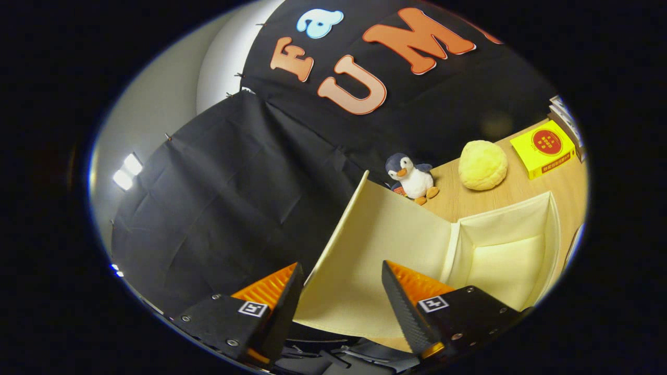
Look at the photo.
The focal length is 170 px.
Give the pixel coordinates of a penguin.
414,179
From the viewpoint of this shot, is the spot at pixel 246,271 under 420 mm away? (yes/no)
No
how far away is the spot at pixel 335,163 from the yellow bun near 483,164
Tell me briefly.
It comes to 809 mm.
